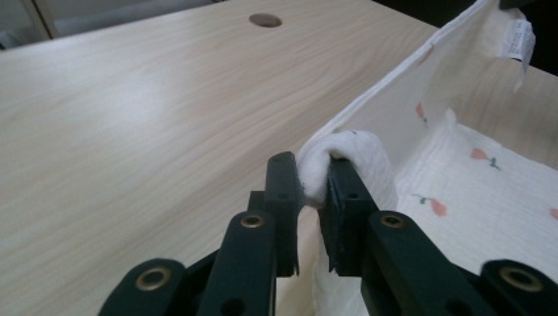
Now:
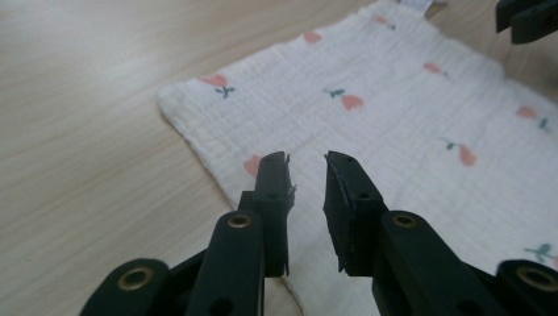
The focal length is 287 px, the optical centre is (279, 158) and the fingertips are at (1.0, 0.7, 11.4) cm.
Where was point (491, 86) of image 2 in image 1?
[447, 134]
